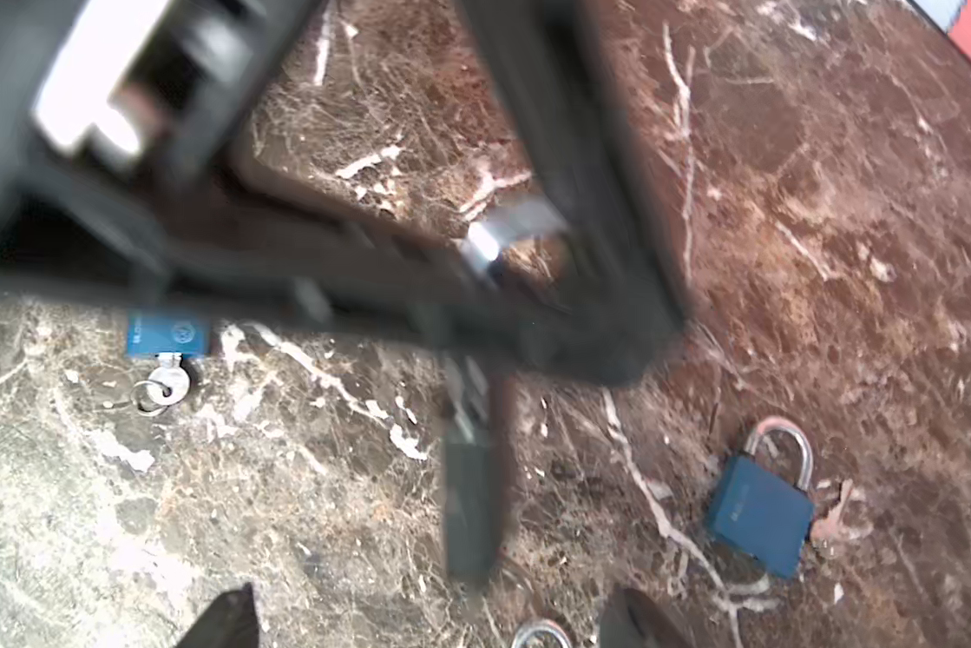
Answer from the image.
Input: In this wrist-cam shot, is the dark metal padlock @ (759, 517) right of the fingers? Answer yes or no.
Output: yes
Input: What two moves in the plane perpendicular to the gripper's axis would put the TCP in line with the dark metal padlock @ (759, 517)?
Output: right 16.8 cm / down 13.7 cm
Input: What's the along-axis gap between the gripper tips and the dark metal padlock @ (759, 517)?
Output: 14.7 cm
